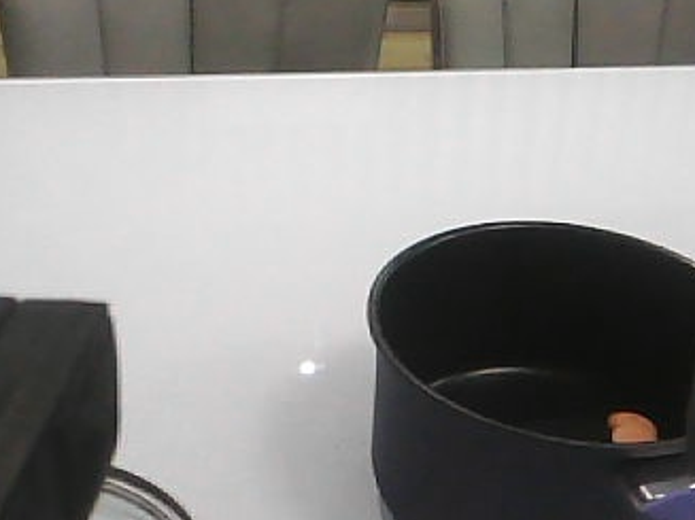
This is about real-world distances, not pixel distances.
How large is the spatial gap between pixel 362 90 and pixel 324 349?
1.299ft

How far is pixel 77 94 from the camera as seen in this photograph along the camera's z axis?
34.71 inches

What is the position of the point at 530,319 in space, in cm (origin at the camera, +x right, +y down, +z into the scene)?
(9.3, 3.0, 53.1)

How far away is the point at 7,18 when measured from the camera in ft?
4.084

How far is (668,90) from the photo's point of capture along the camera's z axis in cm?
94.3

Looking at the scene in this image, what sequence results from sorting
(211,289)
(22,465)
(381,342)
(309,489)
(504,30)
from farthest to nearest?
(504,30), (211,289), (309,489), (381,342), (22,465)

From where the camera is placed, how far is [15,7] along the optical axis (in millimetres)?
1236

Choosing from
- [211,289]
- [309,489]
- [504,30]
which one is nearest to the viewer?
[309,489]

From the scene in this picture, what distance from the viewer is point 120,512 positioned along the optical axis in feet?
1.518

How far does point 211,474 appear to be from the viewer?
0.486 metres

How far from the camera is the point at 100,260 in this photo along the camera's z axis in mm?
648

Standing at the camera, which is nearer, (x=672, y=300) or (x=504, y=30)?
(x=672, y=300)

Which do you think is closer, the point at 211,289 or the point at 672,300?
the point at 672,300

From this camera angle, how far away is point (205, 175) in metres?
0.754

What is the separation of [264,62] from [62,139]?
0.629m

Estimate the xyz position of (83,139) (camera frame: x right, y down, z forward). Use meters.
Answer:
(-0.200, -0.093, 0.801)

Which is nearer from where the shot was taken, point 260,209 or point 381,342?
point 381,342

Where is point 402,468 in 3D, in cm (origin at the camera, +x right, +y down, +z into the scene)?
(2.3, 8.3, 43.2)

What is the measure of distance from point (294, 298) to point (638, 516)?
0.288 meters

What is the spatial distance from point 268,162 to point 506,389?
311mm

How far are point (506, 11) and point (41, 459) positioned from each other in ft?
4.503

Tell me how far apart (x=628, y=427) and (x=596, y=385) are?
0.118 ft

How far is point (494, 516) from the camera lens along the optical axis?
0.402 meters
